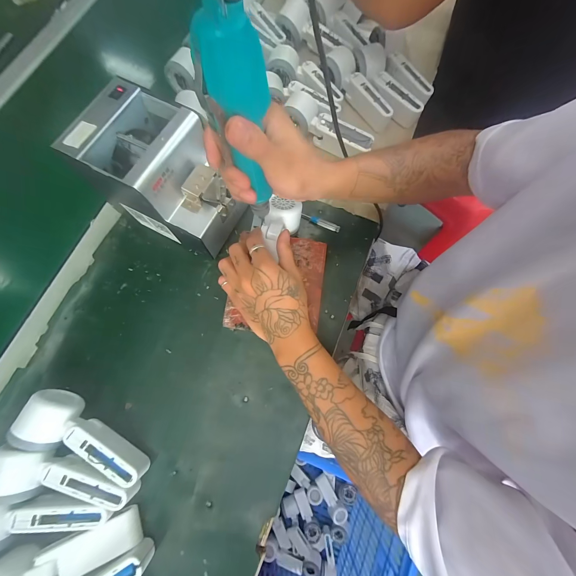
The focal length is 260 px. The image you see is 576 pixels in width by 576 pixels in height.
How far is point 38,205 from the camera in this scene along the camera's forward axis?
894 mm

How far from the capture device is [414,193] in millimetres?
345

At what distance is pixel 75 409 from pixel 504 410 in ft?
1.561

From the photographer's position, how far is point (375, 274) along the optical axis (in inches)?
22.96

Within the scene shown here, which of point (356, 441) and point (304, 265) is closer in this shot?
point (356, 441)

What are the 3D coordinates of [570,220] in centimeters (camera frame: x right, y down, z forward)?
(24.3, -5.8, 22.0)

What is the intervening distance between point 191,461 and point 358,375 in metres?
0.350

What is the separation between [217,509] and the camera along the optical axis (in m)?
0.326

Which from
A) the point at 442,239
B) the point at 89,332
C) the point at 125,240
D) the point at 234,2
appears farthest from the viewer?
the point at 442,239

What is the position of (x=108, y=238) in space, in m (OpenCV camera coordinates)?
(-0.292, -0.080, 0.416)

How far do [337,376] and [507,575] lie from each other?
184mm

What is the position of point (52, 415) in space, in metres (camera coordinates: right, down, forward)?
(-0.288, 0.156, 0.312)

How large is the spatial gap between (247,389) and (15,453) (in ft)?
0.901

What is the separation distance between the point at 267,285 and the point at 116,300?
26.2 cm

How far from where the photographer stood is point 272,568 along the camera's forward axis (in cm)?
86.3

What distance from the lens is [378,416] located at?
294mm

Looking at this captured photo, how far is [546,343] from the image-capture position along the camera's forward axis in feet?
0.681

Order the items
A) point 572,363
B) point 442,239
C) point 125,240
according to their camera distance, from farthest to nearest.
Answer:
point 442,239
point 125,240
point 572,363

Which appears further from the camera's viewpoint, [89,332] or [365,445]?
[89,332]

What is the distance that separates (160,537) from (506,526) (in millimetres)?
374

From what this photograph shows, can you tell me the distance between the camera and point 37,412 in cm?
30.4

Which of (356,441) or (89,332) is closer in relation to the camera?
(356,441)

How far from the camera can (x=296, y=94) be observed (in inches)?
17.68
